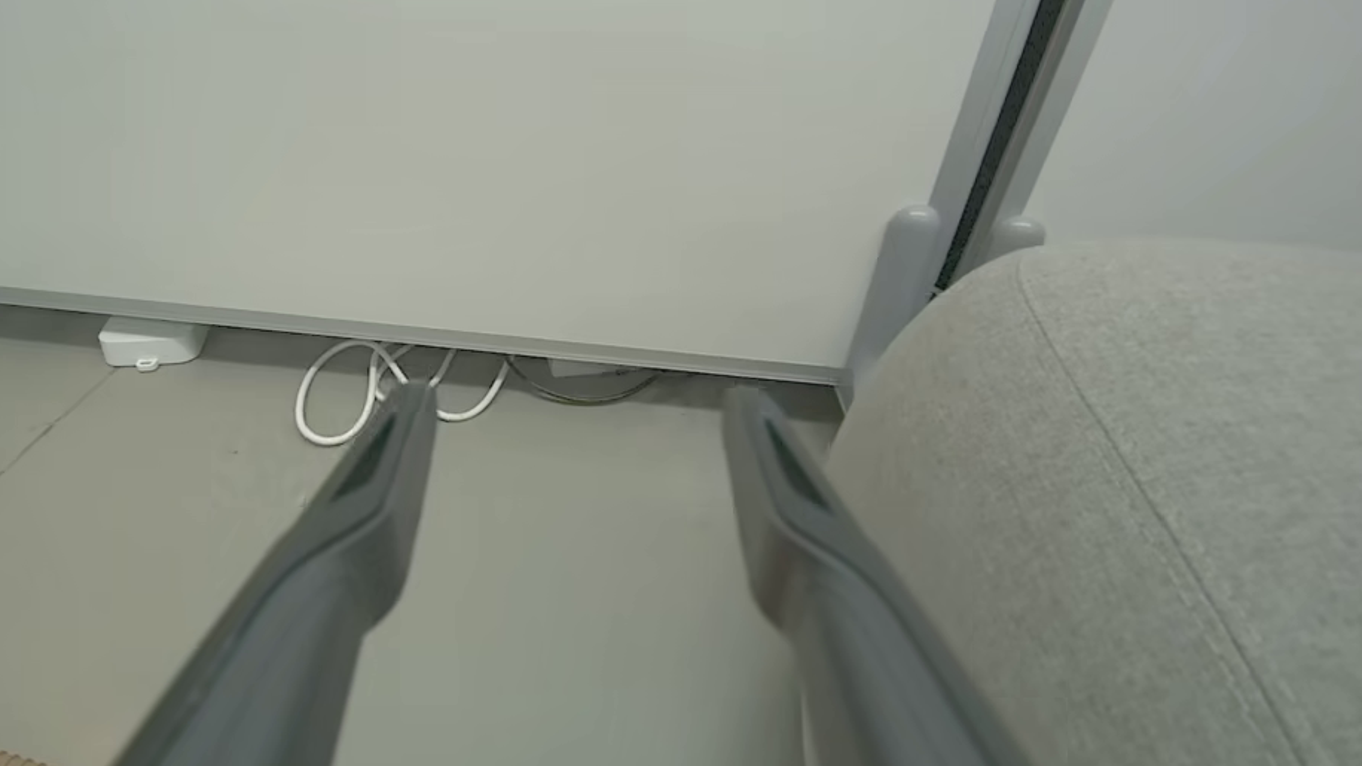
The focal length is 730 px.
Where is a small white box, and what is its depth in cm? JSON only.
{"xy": [150, 341], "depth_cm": 73.8}
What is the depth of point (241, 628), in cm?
6.8
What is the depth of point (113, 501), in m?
0.600
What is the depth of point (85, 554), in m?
0.558
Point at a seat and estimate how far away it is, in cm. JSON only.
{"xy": [1200, 509], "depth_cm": 17.9}
